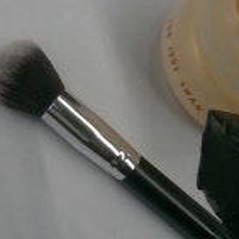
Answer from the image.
From the viewpoint of this photo, the brush handle at (177, 210) is nineteen centimetres away.
From the viewpoint of this photo, point (95, 21) is twenty-two centimetres away.
From the viewpoint of this photo, point (41, 134) is nineteen centimetres away.
